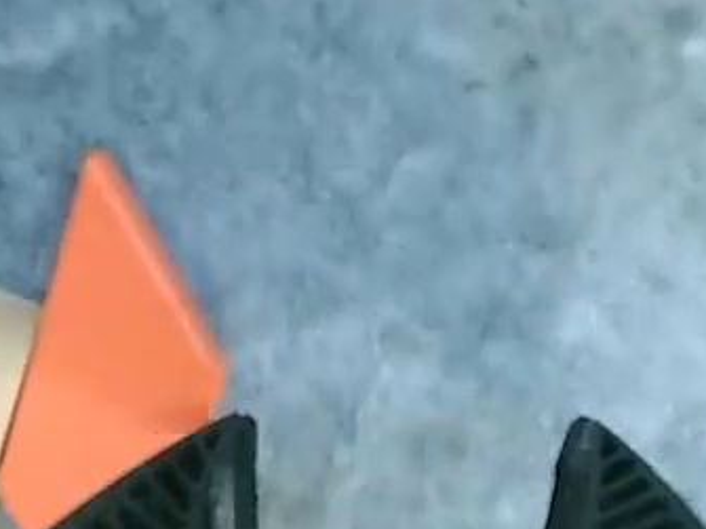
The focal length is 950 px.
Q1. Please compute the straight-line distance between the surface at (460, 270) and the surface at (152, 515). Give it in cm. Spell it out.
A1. Five centimetres

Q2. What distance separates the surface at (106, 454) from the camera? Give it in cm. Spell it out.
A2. Thirteen centimetres

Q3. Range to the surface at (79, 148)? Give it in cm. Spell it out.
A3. Twelve centimetres

